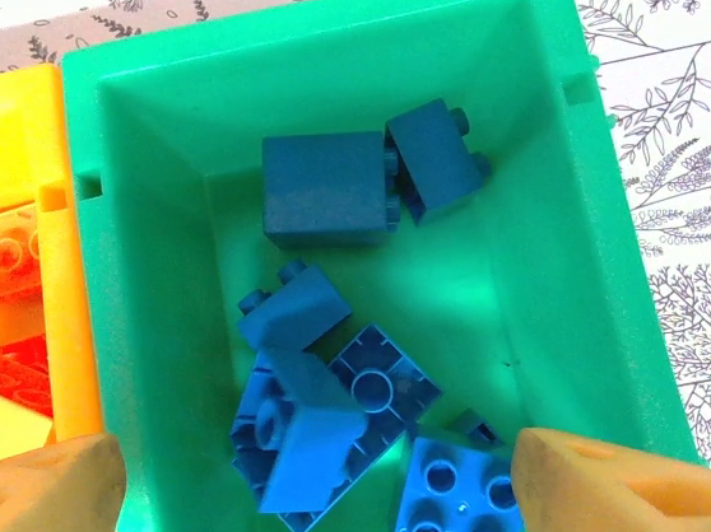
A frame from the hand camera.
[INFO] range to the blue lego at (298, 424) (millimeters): 127
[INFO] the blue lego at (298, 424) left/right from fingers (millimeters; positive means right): -4
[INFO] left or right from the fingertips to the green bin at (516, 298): right
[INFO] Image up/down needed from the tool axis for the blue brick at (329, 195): up
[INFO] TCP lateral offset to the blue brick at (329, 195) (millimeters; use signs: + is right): 5
